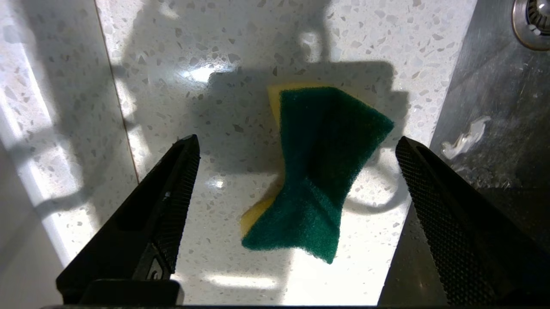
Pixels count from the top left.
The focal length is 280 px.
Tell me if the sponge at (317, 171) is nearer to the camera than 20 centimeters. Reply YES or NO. YES
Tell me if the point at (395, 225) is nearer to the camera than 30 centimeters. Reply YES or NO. YES
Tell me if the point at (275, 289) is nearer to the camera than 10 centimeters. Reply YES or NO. NO
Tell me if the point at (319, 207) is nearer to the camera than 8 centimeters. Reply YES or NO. NO
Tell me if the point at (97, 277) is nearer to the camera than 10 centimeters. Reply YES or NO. YES
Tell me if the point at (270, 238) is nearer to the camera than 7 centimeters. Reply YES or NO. NO
